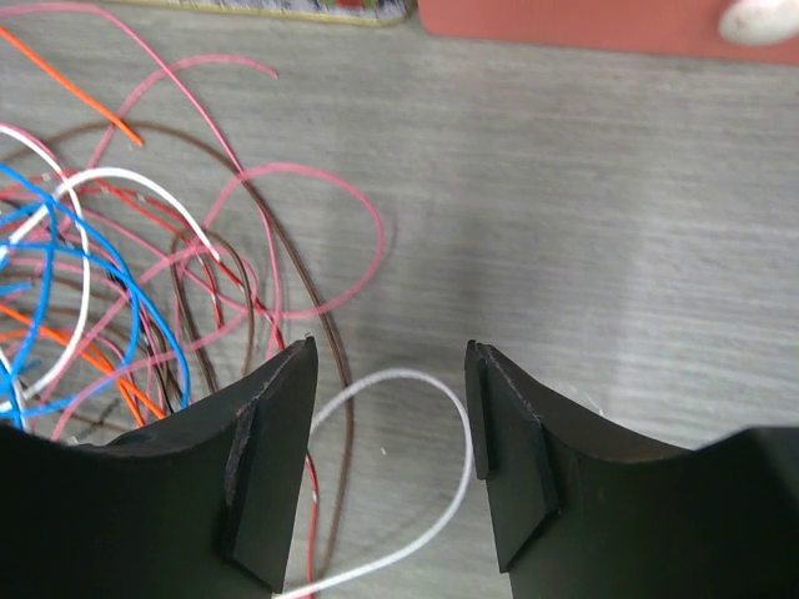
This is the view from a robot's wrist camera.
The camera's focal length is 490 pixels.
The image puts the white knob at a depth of 12.0 centimeters.
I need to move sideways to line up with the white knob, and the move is 8.9 centimeters right.
